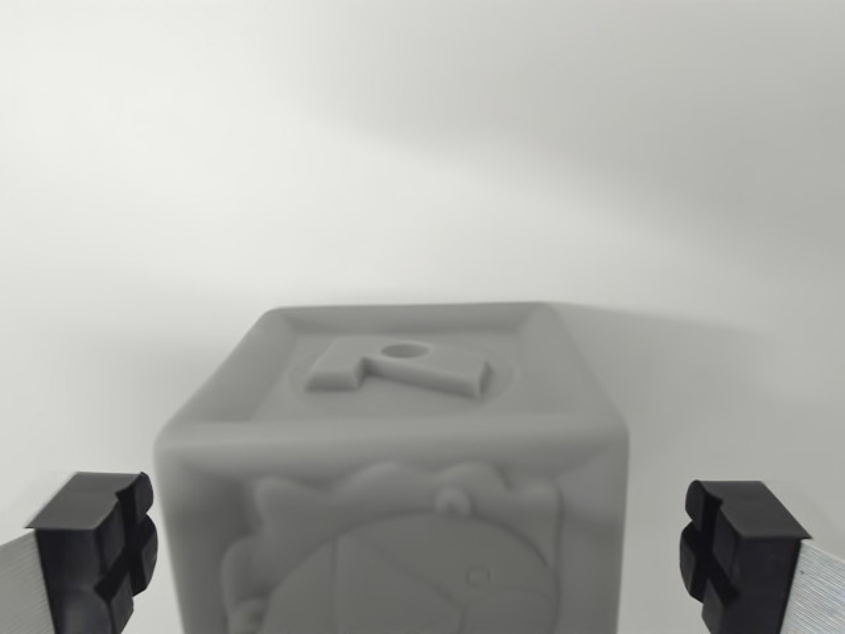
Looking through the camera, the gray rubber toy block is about 7.8 cm away.
